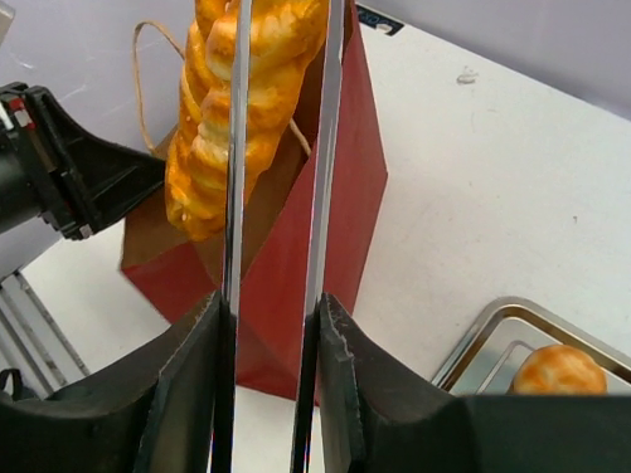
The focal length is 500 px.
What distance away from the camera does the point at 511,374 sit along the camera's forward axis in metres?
0.507

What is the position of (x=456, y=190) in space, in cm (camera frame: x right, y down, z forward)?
(17.8, -5.8, 63.6)

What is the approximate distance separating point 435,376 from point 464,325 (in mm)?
68

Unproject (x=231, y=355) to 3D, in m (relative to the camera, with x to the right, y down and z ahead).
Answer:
(-0.023, 0.032, 0.131)

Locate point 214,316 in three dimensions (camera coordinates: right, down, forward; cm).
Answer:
(-2.5, 2.0, 12.2)

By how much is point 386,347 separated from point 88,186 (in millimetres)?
354

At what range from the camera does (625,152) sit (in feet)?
2.056

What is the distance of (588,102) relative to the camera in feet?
2.248

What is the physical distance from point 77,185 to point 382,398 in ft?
0.972

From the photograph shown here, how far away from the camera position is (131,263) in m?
0.337

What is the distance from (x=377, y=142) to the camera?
1.828ft

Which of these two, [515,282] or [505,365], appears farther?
[515,282]

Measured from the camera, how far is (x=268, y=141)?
0.794 feet

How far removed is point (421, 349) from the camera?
0.536 meters

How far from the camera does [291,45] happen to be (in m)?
0.201

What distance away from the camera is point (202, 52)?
238 millimetres

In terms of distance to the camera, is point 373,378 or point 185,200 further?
point 185,200

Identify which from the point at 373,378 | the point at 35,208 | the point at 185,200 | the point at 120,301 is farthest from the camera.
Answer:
the point at 120,301

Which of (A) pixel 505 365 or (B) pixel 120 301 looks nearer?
(A) pixel 505 365

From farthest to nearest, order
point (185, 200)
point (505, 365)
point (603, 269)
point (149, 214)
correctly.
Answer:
point (603, 269)
point (505, 365)
point (149, 214)
point (185, 200)

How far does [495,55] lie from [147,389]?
2.586ft

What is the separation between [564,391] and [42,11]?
0.688 m

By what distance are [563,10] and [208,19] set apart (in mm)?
566
